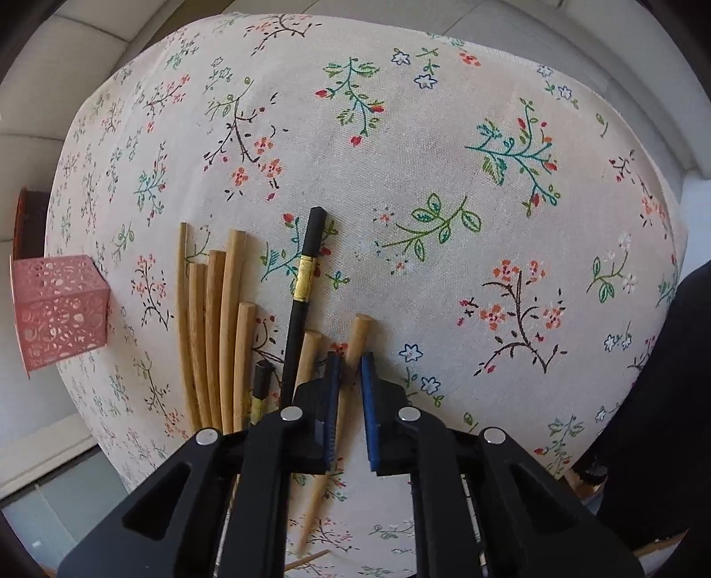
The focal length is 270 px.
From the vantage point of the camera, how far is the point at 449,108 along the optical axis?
9.7 centimetres

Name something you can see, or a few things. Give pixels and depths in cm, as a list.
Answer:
- wooden chopstick [357,335]: 11.8 cm
- black chopstick [302,289]: 12.1 cm

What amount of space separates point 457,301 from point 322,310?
0.197 ft

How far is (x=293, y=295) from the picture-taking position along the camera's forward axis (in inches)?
5.01

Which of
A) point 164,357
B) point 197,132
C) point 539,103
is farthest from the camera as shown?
point 164,357

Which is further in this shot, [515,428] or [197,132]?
[197,132]

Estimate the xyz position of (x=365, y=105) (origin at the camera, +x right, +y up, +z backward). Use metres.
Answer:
(0.007, 0.087, -0.106)

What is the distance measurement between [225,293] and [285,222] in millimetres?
47

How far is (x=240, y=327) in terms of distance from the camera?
13.1 centimetres

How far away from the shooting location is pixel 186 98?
12.9 centimetres

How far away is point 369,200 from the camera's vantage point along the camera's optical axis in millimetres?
113

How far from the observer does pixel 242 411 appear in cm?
14.0

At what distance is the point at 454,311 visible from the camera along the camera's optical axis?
4.35 inches

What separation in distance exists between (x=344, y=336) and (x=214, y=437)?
0.074 m

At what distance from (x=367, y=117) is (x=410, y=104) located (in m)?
0.021

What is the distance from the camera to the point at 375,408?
0.264 feet

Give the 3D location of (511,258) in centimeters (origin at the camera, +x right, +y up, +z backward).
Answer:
(6.8, 1.5, -10.1)
